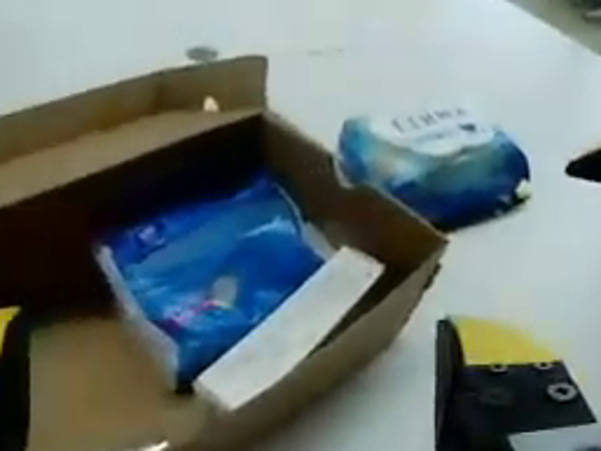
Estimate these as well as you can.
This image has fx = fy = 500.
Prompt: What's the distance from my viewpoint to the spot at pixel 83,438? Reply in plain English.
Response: I'd estimate 23.6 centimeters.

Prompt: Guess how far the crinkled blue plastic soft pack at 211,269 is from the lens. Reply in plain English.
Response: It's about 26.9 centimeters away.

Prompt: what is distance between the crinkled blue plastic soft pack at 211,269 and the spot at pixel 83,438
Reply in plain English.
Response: It's about 12.1 centimeters.

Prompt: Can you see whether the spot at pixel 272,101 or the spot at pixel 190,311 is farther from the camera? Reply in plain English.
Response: The spot at pixel 272,101 is the more distant one.

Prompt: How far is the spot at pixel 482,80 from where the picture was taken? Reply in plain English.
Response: 60.9 centimeters from the camera.

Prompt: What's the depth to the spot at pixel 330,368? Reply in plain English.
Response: I'd say 24.7 centimeters.

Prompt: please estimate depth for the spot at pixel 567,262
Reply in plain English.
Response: Depth: 38.6 centimeters.

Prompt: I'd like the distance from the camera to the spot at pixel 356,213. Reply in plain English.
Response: That's 30.2 centimeters.

